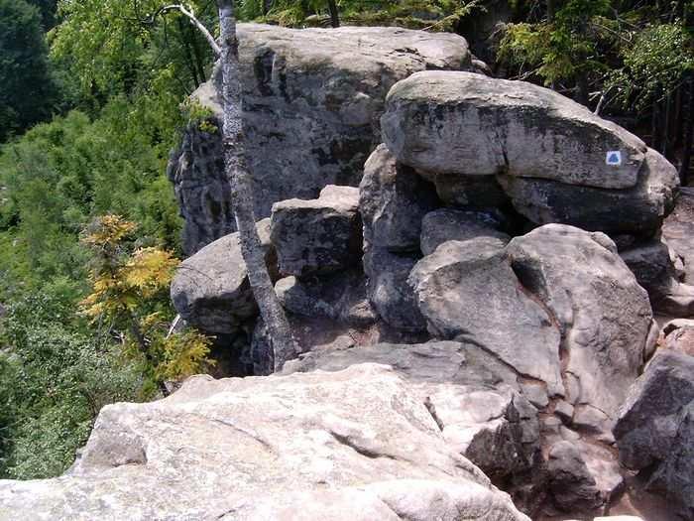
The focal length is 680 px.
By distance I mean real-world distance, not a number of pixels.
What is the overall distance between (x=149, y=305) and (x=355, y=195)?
31.5 feet

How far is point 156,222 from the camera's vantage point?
93.4ft

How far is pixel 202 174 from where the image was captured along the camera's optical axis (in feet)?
61.8

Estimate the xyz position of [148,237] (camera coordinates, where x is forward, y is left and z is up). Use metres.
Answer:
(26.11, 7.61, 0.87)

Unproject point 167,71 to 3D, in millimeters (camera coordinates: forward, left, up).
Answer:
(12438, 3284, 3437)

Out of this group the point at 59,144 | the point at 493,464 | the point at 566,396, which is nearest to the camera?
the point at 493,464

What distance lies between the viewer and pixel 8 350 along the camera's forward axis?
14648 millimetres

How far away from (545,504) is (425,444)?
9.53 ft

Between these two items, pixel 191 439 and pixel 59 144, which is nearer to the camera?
pixel 191 439

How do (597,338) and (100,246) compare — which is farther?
(100,246)

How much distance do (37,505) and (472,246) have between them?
23.2ft

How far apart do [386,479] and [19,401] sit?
10526mm

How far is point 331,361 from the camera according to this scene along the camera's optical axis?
852 centimetres

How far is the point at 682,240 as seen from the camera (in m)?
12.1

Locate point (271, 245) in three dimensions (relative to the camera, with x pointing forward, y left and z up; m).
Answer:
(14.35, 1.60, 0.31)

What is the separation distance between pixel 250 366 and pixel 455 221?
5927 millimetres

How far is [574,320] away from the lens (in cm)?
874

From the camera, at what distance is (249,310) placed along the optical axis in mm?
14031

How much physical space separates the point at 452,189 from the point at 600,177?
2.34 metres

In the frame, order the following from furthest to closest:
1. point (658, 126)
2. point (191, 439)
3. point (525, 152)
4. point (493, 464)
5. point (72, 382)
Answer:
point (658, 126), point (72, 382), point (525, 152), point (493, 464), point (191, 439)

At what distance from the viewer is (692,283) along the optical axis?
11.0 m

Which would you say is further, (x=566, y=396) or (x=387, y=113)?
(x=387, y=113)

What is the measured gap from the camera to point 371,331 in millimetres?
12508
